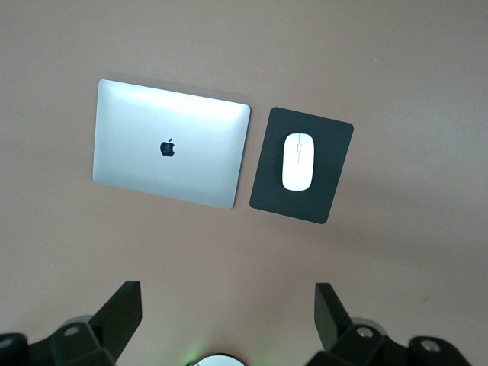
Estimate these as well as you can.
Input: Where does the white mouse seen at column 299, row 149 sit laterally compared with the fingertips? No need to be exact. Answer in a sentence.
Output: To be in line with the white mouse seen at column 299, row 149, the fingertips should slide 4 in to the right.
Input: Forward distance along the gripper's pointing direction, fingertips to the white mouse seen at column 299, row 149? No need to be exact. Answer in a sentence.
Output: The gripper's remaining advance to be level with the white mouse seen at column 299, row 149 is 16 in.
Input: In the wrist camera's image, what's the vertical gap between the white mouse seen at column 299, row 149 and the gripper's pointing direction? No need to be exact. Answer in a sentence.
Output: In the eye-in-hand camera, the up/down gap between the gripper's aim and the white mouse seen at column 299, row 149 is 4 in up.
